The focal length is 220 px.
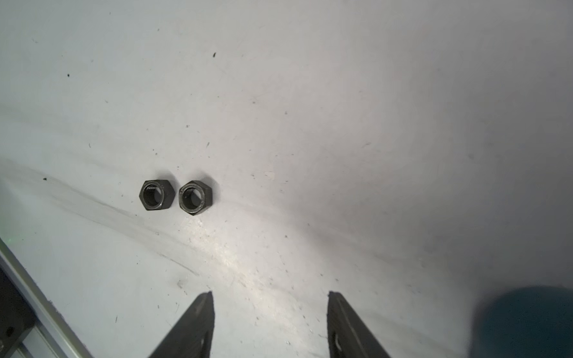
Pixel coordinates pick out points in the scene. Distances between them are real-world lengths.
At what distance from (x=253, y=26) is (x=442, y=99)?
0.152 metres

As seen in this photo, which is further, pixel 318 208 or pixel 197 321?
pixel 318 208

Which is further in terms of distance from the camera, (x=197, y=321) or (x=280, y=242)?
(x=280, y=242)

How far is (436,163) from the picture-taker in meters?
0.162

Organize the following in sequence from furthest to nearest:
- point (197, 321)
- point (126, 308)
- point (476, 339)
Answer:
point (126, 308) → point (476, 339) → point (197, 321)

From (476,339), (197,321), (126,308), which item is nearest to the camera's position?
(197,321)

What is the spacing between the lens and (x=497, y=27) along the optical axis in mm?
162

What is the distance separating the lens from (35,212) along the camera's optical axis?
0.186 metres

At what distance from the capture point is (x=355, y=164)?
0.545 ft

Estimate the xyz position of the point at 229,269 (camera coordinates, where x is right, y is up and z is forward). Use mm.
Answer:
(-47, -69, 172)

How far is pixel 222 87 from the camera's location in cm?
17.5

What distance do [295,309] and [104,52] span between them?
0.264 metres

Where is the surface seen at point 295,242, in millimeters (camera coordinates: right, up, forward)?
(6, -46, 168)

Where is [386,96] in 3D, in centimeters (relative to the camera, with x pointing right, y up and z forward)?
(7.3, 5.7, 16.6)

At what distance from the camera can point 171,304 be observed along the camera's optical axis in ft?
0.574

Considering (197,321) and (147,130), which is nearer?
(197,321)

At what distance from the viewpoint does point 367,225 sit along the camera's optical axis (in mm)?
165

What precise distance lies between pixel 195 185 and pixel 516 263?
0.755 feet

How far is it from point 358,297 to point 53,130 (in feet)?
0.980

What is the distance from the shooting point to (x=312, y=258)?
16.7cm

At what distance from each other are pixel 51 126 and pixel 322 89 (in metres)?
0.248

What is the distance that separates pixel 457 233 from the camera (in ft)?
0.524

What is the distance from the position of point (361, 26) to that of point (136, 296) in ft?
0.902
